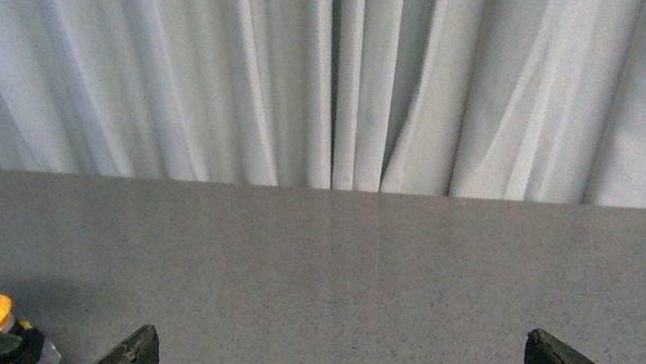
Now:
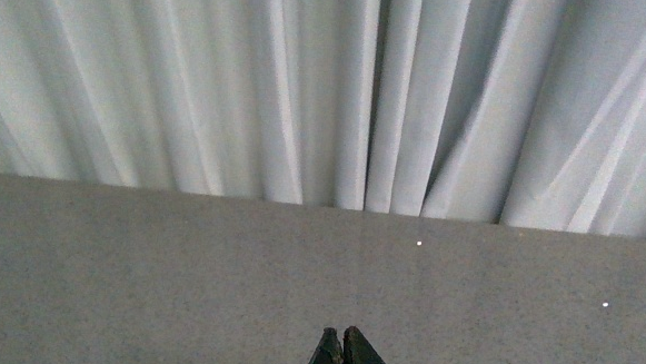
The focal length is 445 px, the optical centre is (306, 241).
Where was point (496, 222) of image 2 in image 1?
[445, 194]
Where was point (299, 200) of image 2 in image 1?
[274, 183]
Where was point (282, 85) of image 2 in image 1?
[255, 80]
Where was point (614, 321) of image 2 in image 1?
[533, 264]
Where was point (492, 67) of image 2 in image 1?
[426, 58]
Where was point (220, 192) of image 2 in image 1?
[206, 178]
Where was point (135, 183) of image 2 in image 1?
[130, 173]
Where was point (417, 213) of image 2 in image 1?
[376, 189]
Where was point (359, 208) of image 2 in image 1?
[327, 187]
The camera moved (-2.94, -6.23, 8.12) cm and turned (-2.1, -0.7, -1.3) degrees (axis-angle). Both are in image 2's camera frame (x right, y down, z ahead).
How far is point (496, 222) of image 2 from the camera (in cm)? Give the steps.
Match in image 1: (445, 194)
Lens distortion: small
Corrected for the turn = (445, 194) rotated by (2.1, 0.7, 1.3) degrees = (453, 180)
Shift in x = 453 - 496 = -43 px
Pixels from centre = 453 - 306 = 147 px
Depth = (focal length * move right - pixels from centre * move ahead) / shift = (445 * (-2.94) - 147 * 8.12) / (-43) = (-1308.3 - 1193.64) / (-43) = -2501.94 / (-43) = 58.2 cm
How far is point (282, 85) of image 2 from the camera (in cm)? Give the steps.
Match in image 1: (255, 80)
Lens distortion: small
Corrected for the turn = (255, 80) rotated by (2.1, 0.7, 1.3) degrees = (264, 60)
Shift in y = 60 - 85 = -25 px
Pixels from centre = 60 - 241 = -181 px
Depth = (focal length * move down - pixels from centre * move ahead) / shift = (445 * (-6.23) - (-181) * 8.12) / (-25) = (-2772.35 - (-1469.72)) / (-25) = -1302.63 / (-25) = 52.1 cm
